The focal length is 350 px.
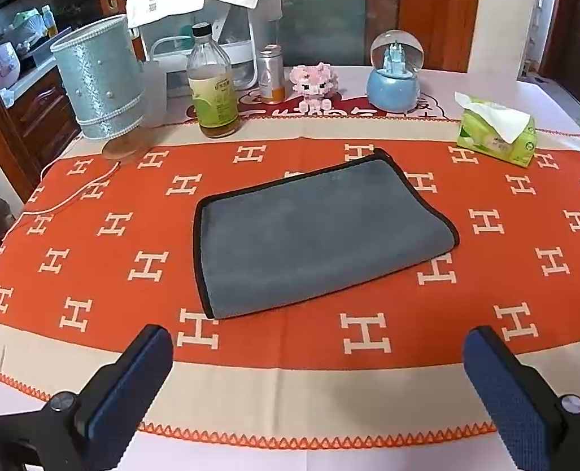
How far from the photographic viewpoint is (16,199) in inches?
46.06

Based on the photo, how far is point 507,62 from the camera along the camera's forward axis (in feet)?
2.284

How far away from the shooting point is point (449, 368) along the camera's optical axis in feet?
0.982

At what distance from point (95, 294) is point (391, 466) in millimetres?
386

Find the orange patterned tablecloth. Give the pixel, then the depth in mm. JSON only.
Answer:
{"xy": [514, 254], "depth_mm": 375}

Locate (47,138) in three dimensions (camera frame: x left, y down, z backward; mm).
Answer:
(1161, -450, -1312)

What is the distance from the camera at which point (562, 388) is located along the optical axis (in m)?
0.256

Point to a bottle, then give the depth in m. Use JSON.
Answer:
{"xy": [212, 85], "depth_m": 0.505}

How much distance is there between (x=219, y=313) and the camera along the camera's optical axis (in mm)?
342

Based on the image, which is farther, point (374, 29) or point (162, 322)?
point (374, 29)

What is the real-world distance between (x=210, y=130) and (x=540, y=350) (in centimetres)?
58.4

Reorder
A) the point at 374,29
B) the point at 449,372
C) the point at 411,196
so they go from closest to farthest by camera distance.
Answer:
the point at 449,372, the point at 411,196, the point at 374,29

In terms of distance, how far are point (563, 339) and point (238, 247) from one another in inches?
15.73

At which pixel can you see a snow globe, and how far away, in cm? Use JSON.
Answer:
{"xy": [396, 74], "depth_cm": 55.7}

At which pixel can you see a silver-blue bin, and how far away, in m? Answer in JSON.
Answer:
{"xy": [102, 85], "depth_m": 0.439}

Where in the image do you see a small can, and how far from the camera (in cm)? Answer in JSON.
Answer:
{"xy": [271, 74], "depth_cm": 60.8}

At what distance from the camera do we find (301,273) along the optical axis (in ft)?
1.201

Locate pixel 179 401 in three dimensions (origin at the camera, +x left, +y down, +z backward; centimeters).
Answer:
(11.0, 16.2, -30.1)

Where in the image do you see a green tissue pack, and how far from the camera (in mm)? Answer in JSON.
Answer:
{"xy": [497, 130], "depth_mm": 440}

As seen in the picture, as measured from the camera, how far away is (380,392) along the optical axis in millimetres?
293

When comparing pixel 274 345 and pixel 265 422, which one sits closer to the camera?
pixel 265 422

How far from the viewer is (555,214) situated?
1.341ft

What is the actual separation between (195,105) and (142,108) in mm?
93
